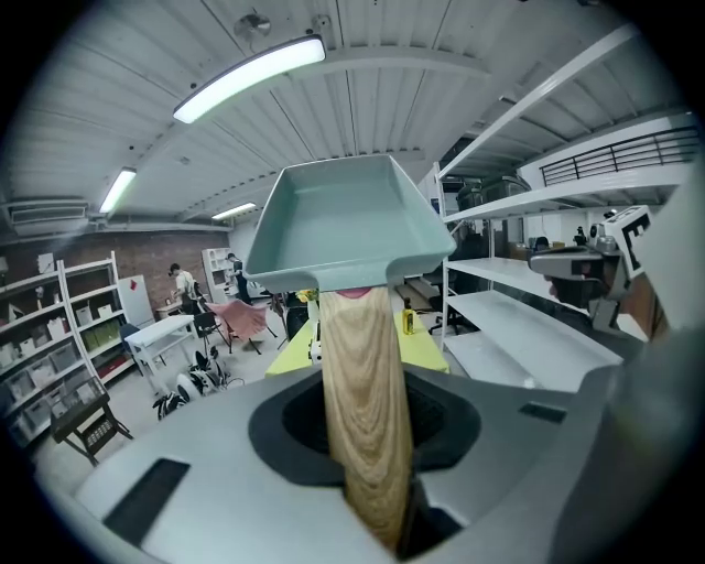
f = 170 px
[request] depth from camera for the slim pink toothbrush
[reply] The camera can't see the slim pink toothbrush from here.
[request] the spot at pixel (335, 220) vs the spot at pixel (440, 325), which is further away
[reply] The spot at pixel (440, 325).
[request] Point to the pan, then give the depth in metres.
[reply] (346, 219), 0.15m
